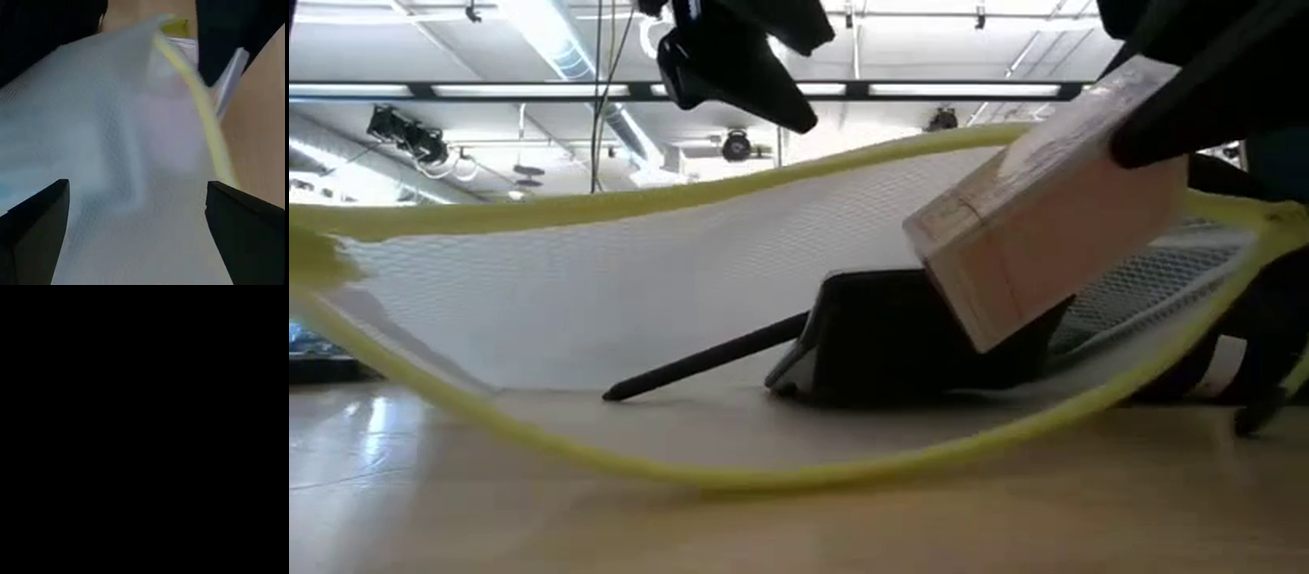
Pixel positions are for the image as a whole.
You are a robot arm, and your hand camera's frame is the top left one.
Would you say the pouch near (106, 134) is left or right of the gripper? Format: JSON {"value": "left"}
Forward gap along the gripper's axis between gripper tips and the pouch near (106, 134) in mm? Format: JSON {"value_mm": 140}
